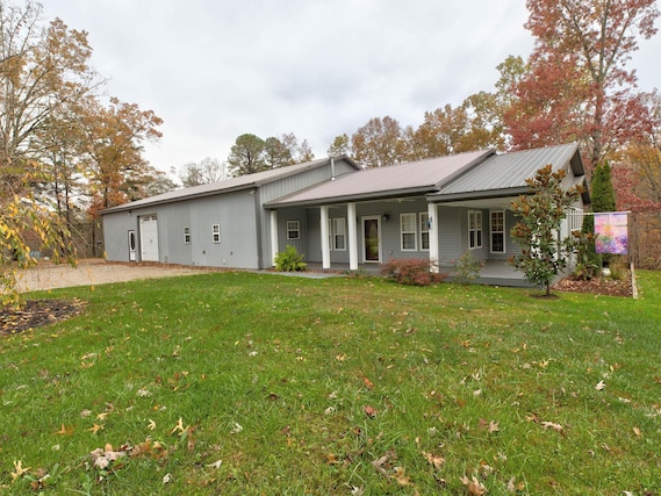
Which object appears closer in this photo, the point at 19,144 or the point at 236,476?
the point at 236,476

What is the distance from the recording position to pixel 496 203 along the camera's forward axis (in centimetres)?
1224

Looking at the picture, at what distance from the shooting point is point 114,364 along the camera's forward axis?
4.06 meters

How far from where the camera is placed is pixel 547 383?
10.6ft

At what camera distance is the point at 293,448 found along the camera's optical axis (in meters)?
2.44

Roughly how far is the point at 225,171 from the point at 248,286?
36581 millimetres

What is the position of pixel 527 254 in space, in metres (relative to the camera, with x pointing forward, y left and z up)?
(8.22, -4.61, -0.16)

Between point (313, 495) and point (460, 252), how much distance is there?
1200cm

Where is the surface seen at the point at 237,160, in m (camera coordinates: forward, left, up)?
(40.20, 10.39, 9.78)

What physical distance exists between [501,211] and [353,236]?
244 inches

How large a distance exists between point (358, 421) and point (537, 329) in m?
3.49

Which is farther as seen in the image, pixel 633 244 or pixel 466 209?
pixel 633 244

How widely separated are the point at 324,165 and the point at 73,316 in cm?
1325

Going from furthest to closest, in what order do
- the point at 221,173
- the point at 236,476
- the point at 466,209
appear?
the point at 221,173, the point at 466,209, the point at 236,476

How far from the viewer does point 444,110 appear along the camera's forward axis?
95.2 feet

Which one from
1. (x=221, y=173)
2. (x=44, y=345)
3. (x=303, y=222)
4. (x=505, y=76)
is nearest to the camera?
(x=44, y=345)

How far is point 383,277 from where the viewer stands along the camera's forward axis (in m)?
11.2

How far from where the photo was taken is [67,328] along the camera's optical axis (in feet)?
18.6

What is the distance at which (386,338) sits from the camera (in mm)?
4580

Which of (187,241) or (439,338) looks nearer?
(439,338)

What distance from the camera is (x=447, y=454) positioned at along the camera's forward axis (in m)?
2.31

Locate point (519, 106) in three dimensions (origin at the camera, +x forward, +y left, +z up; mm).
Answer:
(19292, -10370, 7761)

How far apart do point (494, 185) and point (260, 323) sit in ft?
25.2
